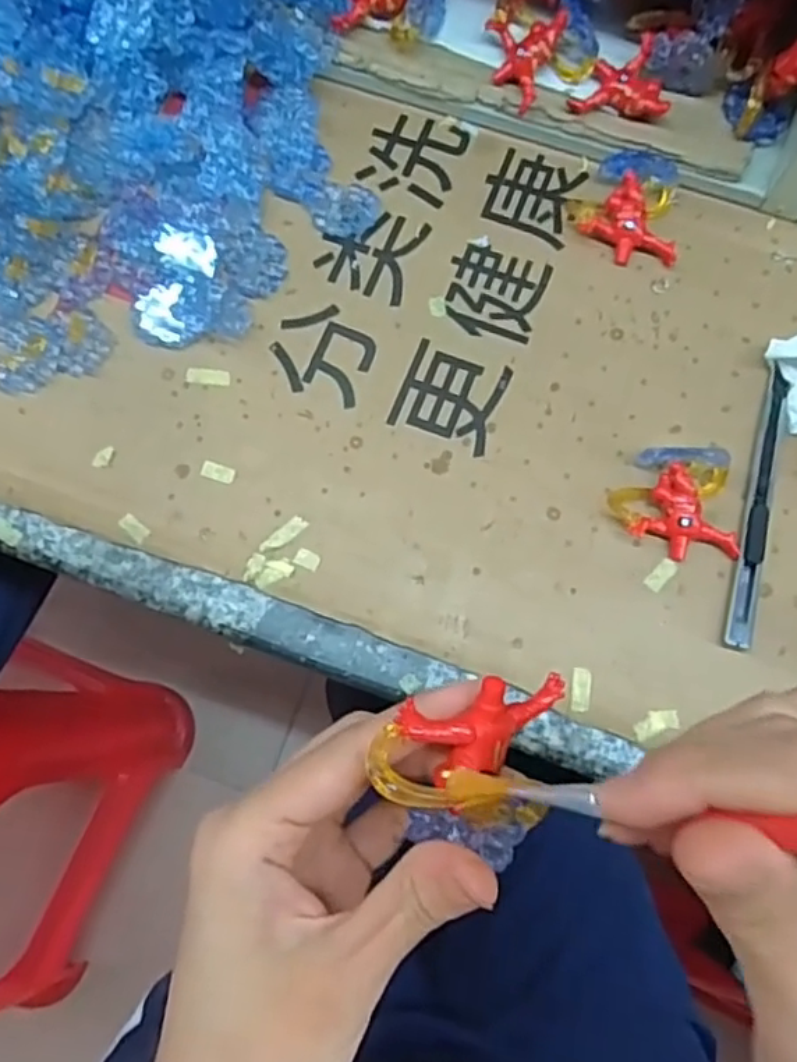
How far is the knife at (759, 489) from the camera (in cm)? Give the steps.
Edge pixels: (779, 367), (735, 649)
Actual size parallel to the image plane ≈ 13.1 cm
Apparent size = √((779 - 735)² + (649 - 367)²) = 285 px
Focal length ≈ 790 px
Depth = focal length · actual size / apparent size = 790 · 13.1 / 285 = 36.3 cm
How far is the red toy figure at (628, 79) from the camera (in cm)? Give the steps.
Edge pixels: (566, 103), (670, 103)
Actual size parallel to the image plane ≈ 5.2 cm
Apparent size = 670 - 566 = 104 px
Depth = focal length · actual size / apparent size = 790 · 5.2 / 104 = 39.5 cm
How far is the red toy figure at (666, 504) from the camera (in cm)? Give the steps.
Edge pixels: (607, 494), (737, 558)
Actual size parallel to the image plane ≈ 6.5 cm
Apparent size = √((737 - 607)² + (558 - 494)²) = 145 px
Depth = focal length · actual size / apparent size = 790 · 6.5 / 145 = 35.4 cm
